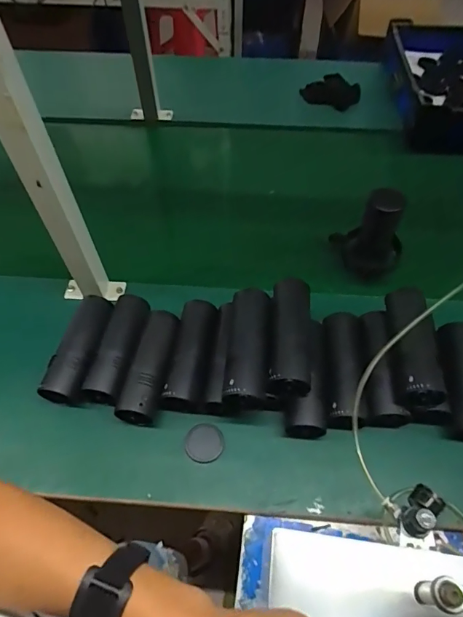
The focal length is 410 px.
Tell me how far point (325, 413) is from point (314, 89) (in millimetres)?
908

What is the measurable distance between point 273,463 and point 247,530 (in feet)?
0.284

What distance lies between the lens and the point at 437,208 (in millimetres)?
976

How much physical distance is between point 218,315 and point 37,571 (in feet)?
1.315

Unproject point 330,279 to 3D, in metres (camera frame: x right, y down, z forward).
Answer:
(0.185, -0.054, 0.764)

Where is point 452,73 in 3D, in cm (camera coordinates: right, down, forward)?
(61.6, -65.7, 114.3)

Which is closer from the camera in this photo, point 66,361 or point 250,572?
point 250,572

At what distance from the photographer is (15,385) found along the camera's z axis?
651 mm

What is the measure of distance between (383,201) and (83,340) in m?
0.488

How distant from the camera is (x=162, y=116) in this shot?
1029 millimetres

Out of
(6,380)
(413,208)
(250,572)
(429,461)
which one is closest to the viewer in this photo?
(250,572)

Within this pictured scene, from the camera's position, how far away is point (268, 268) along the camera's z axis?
35.65 inches

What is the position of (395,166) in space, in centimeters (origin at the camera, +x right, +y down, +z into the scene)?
(42.9, -37.2, 107.0)

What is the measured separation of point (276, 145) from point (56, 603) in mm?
1112

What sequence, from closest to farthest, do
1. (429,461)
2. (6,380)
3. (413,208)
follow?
(429,461)
(6,380)
(413,208)

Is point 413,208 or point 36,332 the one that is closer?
point 36,332

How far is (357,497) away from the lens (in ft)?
1.705

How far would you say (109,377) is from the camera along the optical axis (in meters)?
0.561

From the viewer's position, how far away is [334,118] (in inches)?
43.60

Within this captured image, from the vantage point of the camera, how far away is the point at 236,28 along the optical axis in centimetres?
175.8

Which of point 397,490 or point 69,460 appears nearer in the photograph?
point 397,490

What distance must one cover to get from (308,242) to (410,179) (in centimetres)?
40.9

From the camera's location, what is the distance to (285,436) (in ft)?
1.859
